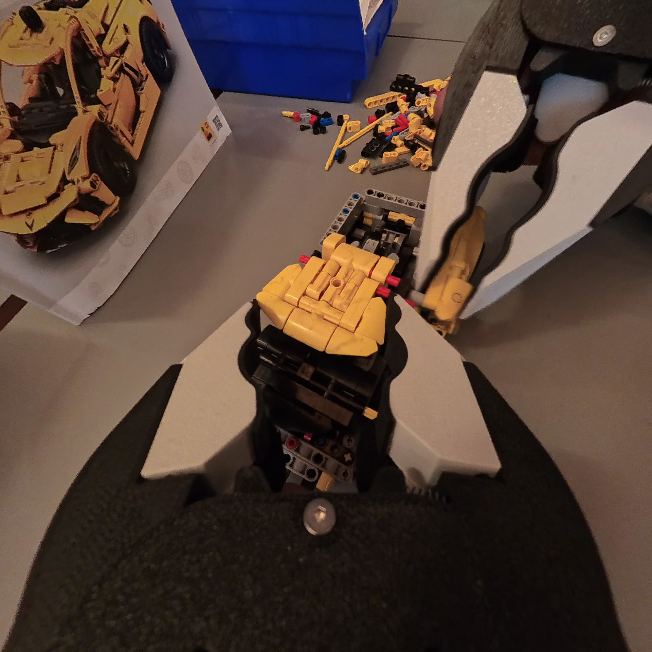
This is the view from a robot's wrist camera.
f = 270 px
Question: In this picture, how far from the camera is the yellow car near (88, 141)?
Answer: approx. 19.5 cm

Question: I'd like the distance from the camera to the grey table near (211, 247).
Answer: approx. 24.9 cm

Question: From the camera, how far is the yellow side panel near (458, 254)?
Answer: approx. 16.4 cm

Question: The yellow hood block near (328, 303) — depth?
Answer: approx. 14.0 cm

